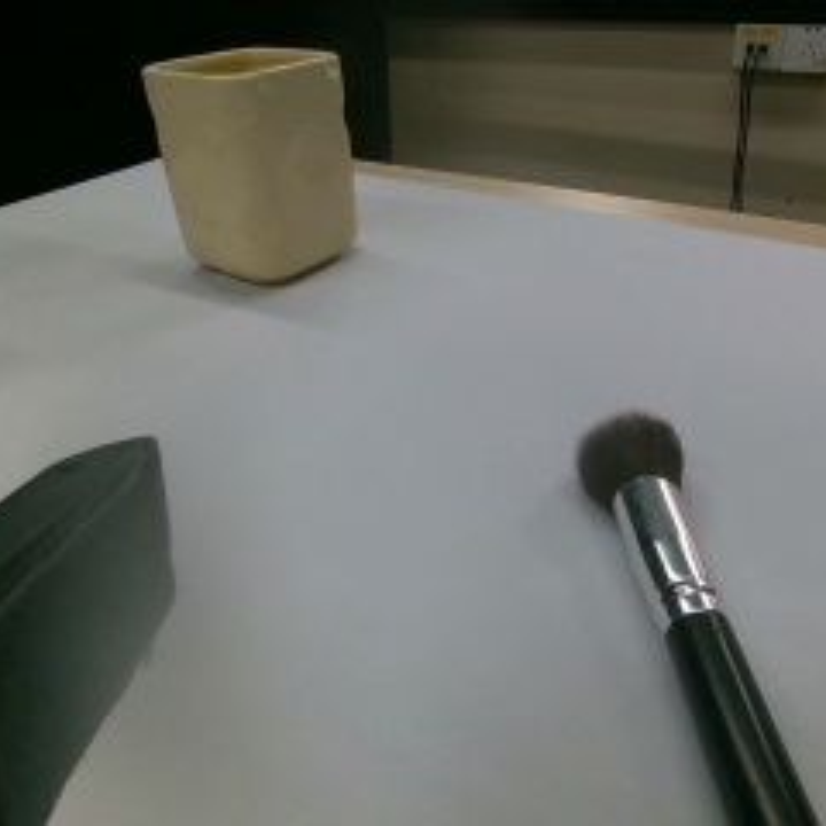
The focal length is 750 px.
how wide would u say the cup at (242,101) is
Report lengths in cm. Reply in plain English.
A grasp on the cup at (242,101) requires a jaw opening of about 9.7 cm.
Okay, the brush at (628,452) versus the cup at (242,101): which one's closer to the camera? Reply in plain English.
Comparing the brush at (628,452) and the cup at (242,101), the smaller distance from the camera belongs to the brush.
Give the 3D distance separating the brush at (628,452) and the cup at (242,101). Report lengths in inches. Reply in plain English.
The brush at (628,452) and the cup at (242,101) are 10.0 in apart.
